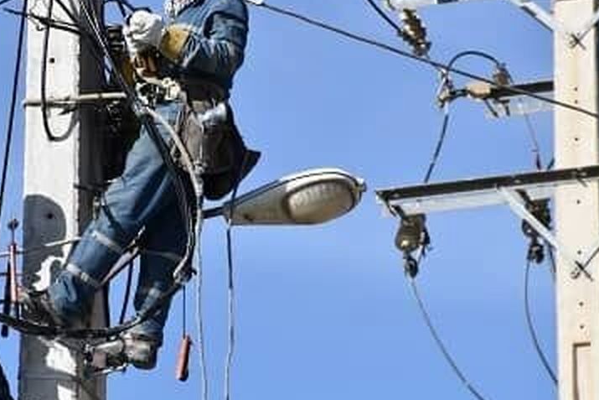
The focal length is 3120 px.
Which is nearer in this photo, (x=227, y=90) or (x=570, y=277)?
(x=227, y=90)

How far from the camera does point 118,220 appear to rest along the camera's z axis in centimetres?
1254

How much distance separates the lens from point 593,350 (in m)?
17.8

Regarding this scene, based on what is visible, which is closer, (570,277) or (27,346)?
(27,346)

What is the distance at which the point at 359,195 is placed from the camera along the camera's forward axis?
42.5 ft

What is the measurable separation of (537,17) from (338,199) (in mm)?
6201

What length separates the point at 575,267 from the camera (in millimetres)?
18051

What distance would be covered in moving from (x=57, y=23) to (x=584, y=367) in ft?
19.4

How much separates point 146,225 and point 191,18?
946 millimetres

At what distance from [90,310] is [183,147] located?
0.76 metres

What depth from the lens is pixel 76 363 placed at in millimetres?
12427

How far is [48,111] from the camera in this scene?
12.7m

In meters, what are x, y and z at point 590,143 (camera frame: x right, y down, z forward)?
(1.71, -0.33, 18.37)

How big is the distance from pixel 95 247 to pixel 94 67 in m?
0.85

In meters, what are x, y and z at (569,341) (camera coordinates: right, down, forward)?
(1.55, 0.81, 17.91)

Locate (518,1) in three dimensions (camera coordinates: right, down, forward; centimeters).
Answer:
(133, -120, 1886)

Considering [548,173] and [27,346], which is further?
[548,173]

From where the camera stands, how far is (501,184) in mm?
18563

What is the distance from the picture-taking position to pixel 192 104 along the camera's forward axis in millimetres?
12785

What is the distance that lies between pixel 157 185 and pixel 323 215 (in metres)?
0.70

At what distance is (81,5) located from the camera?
1277 centimetres
